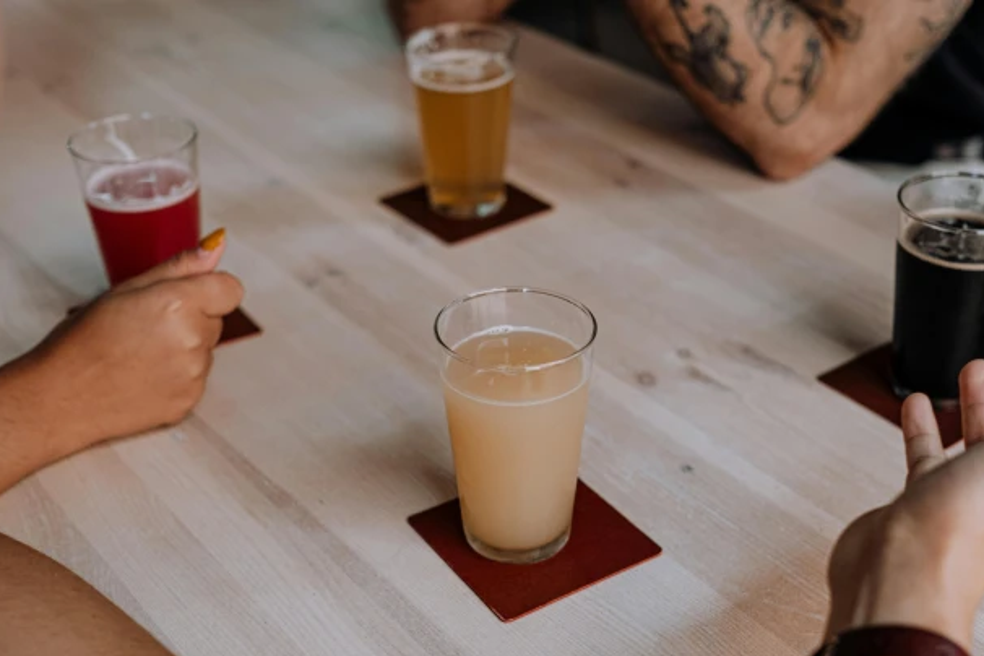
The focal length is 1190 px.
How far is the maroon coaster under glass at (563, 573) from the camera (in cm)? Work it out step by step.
Endpoints: (408, 518), (661, 551)
True size ≈ 19.2 cm
Size in pixels = √((661 − 408)² + (551 − 518)²) = 255 px
Depth = focal length × true size ÷ size in pixels = 1190 × 19.2 ÷ 255 = 89.6 cm
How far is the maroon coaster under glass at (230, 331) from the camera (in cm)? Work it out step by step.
Endpoints: (66, 315), (252, 319)
True size ≈ 18.7 cm
Size in pixels = √((252 − 66)² + (319 − 315)²) = 186 px
Depth = focal length × true size ÷ size in pixels = 1190 × 18.7 ÷ 186 = 119.6 cm
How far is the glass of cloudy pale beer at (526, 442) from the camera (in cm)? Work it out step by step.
Endpoints: (516, 288), (516, 563)
True size ≈ 20.0 cm
Size in pixels = 563 − 288 = 275 px
Depth = focal length × true size ÷ size in pixels = 1190 × 20.0 ÷ 275 = 86.5 cm
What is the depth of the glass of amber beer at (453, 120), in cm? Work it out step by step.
Endpoints: (462, 22), (450, 217)
True size ≈ 22.4 cm
Size in pixels = √((462 − 450)² + (217 − 22)²) = 195 px
Depth = focal length × true size ÷ size in pixels = 1190 × 22.4 ÷ 195 = 136.7 cm
